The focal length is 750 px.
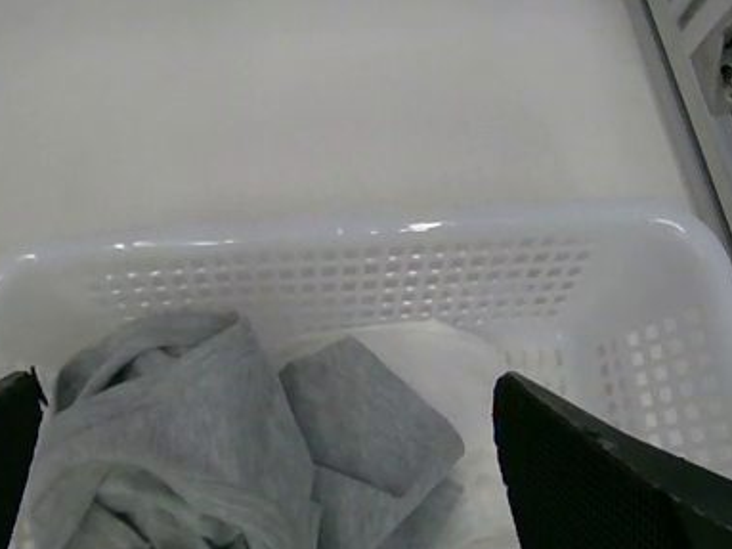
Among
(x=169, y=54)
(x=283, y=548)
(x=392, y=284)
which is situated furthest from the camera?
(x=169, y=54)

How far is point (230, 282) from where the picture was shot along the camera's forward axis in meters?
0.363

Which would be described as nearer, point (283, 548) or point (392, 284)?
point (283, 548)

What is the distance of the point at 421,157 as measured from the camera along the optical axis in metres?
0.479

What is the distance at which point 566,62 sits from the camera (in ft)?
1.677

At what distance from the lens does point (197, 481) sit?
28.6 centimetres

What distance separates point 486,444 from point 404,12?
0.291 meters

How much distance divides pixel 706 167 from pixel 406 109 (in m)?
0.184

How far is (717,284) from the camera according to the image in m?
0.352

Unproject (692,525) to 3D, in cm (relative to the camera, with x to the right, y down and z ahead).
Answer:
(3.4, 2.6, 8.3)

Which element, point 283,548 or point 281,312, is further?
point 281,312

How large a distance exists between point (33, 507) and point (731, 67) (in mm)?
445

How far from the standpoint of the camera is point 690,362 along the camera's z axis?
0.367 metres

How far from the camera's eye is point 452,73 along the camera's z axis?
0.500m

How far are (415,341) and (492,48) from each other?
0.215m

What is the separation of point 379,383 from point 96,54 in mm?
296

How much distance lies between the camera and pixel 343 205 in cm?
46.3

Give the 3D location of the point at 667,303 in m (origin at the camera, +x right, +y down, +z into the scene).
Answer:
(0.144, 0.014, 0.376)

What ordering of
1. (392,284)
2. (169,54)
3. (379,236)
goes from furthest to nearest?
(169,54) > (392,284) > (379,236)

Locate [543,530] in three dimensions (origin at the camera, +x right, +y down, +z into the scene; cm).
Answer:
(2.9, 4.2, 12.5)

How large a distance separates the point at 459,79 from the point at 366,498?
288 millimetres

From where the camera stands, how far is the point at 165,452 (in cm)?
29.0

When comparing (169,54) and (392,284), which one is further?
(169,54)
